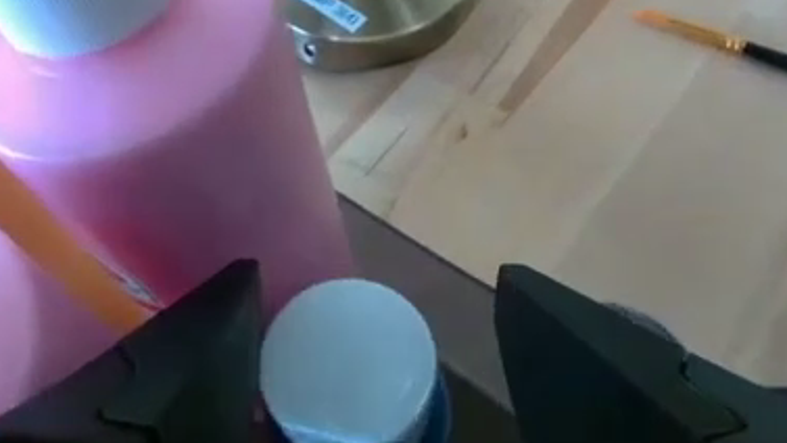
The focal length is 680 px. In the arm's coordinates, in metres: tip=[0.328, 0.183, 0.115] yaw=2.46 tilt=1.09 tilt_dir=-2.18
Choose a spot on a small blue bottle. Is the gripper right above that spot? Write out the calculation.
Small blue bottle: at (351, 381)
Going straight down, the gripper lands at: (381, 305)
Error right in the image ≈ -0.006 m
Error up in the image ≈ -0.015 m
Image right, in the arm's axes = (cos(yaw), sin(yaw)) = (cos(2.46), sin(2.46)) = (-0.777, 0.630)
Image up, in the arm's axes = (-sin(yaw), cos(yaw)) = (-0.630, -0.777)
Move = error right × image right + error up × image up = -0.006 × (-0.777, 0.630) + (-0.015) × (-0.630, -0.777) = (0.014, 0.008) m
Target = tip + move = (0.328, 0.183) + (0.014, 0.008) = (0.342, 0.191) m
Distance to move = √(0.014² + 0.008²) = 0.016 m
Lined up (within 0.02 m)? 0.016 < 0.02, so yes
